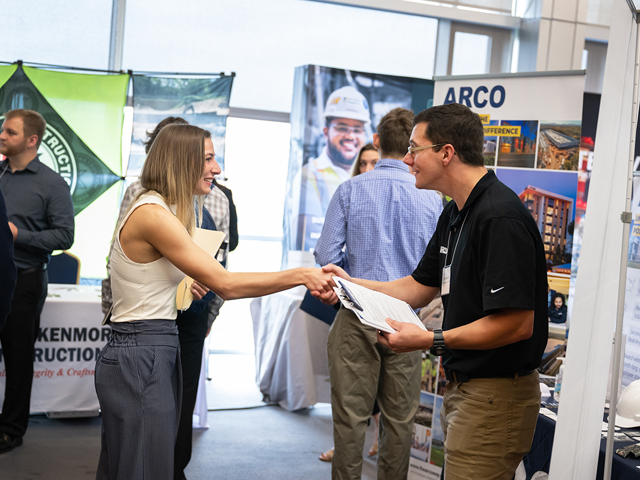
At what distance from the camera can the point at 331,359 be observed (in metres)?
2.65

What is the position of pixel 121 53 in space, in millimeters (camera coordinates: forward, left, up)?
(5096, 1736, 1628)

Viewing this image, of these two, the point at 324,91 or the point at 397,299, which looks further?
the point at 324,91

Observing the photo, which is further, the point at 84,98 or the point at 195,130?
the point at 84,98

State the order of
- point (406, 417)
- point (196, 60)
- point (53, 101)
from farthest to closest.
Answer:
1. point (196, 60)
2. point (53, 101)
3. point (406, 417)

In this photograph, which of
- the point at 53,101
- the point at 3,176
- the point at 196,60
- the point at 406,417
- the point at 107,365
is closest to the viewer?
the point at 107,365

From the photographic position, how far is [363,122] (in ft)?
16.1

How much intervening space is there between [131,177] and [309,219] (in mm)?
1464

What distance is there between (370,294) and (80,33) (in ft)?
14.4

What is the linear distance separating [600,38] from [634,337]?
3.90m

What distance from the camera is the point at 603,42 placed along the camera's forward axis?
5844 mm

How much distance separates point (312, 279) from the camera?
1.97 metres

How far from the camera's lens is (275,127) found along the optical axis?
5634mm

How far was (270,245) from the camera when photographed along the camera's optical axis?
228 inches

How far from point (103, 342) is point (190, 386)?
131cm

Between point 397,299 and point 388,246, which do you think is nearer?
point 397,299

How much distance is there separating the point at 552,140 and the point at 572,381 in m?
2.04

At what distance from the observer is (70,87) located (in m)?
4.44

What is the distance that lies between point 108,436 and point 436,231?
1.20 meters

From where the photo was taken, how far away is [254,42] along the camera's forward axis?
538 cm

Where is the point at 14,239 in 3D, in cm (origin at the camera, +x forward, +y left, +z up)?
(327, 172, 0)

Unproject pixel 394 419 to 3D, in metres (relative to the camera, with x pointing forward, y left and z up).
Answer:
(2.67, -0.34, -0.82)

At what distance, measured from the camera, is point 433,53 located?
19.0ft
